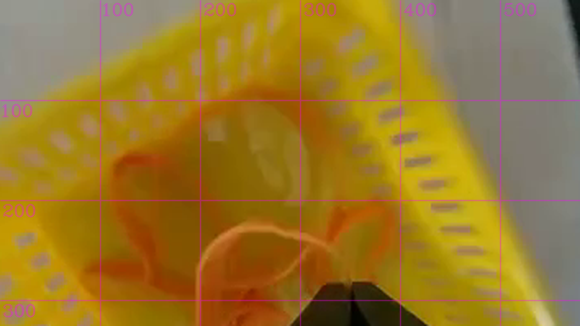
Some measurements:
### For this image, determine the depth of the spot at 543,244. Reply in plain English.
The scene depth at the spot at 543,244 is 19.1 cm.

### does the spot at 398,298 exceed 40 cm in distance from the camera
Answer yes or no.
no

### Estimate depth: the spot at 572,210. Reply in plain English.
The spot at 572,210 lies at roughly 19.3 cm from the camera.

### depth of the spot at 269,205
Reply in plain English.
The distance from the camera to the spot at 269,205 is 16.7 cm.

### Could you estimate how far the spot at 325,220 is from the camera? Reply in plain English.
The spot at 325,220 is at a depth of 17.0 cm.

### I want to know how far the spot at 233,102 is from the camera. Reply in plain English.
The estimated depth of the spot at 233,102 from the camera is 16.4 cm.

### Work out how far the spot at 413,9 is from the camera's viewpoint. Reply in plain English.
Seen from the camera, the spot at 413,9 lies at a depth of 18.1 cm.

